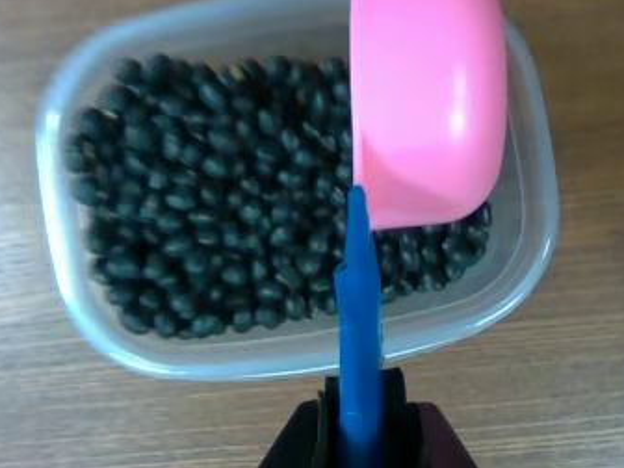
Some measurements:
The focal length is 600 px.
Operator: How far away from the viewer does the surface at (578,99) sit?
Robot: 9.9 inches.
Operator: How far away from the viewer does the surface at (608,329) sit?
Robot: 10.0 inches.
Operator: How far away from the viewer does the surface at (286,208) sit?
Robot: 8.3 inches.
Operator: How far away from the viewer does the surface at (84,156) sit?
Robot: 7.7 inches.
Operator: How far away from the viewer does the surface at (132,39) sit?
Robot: 7.6 inches.
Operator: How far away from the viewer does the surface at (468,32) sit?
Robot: 5.0 inches.
